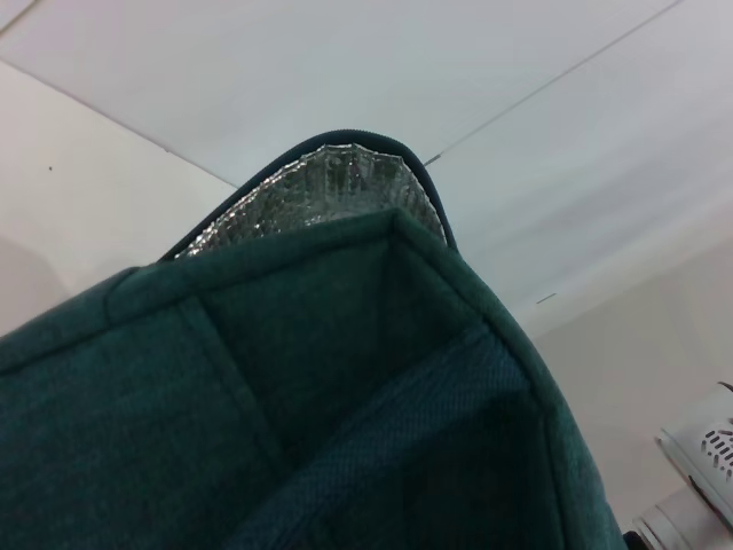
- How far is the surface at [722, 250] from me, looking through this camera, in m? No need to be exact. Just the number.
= 1.46
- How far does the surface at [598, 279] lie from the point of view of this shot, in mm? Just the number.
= 1302
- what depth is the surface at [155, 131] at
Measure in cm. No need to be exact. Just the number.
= 48
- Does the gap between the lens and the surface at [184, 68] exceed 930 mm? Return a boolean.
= false
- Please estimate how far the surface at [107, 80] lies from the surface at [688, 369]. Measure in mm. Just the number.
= 1392
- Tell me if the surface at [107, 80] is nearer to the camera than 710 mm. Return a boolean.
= true
